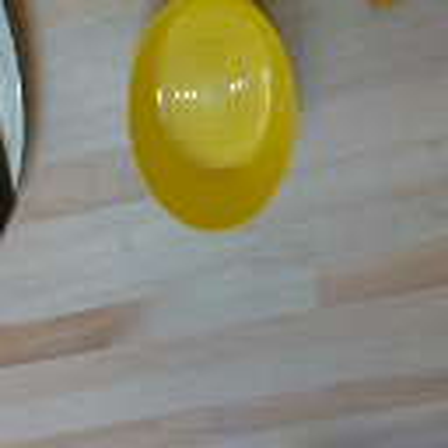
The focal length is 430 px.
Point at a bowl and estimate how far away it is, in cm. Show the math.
Pixel: (211, 106)
Endpoints: (131, 115), (295, 115)
Apparent size = 295 - 131 = 164 px
True size ≈ 12.1 cm
Depth = focal length · true size / apparent size = 430 · 12.1 / 164 = 31.7 cm
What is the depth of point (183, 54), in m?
0.324
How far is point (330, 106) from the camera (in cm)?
33.7
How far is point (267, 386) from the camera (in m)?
0.443
